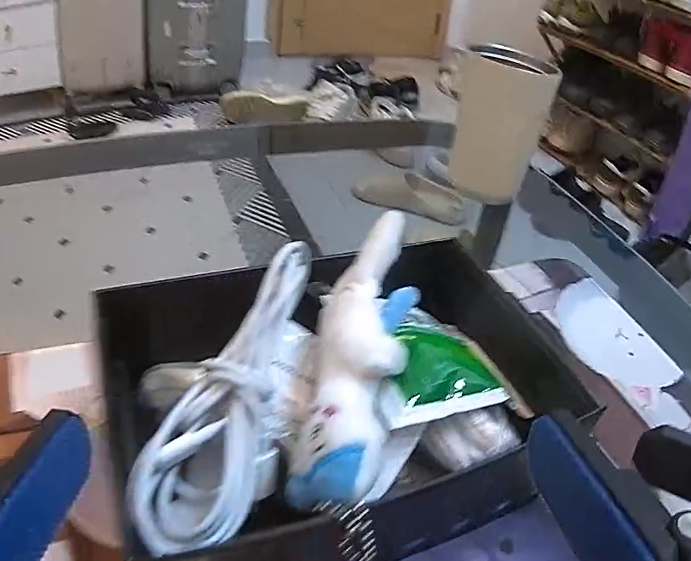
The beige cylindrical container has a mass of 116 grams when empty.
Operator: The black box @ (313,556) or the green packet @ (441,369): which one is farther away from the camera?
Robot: green packet
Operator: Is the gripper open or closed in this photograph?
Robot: The gripper is open
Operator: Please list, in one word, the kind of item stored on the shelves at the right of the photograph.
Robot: Shoes
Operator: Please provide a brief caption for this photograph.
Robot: Plush toy and cable in a black box
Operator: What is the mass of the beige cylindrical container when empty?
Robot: 116 grams
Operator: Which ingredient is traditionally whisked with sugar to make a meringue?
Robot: Egg whites
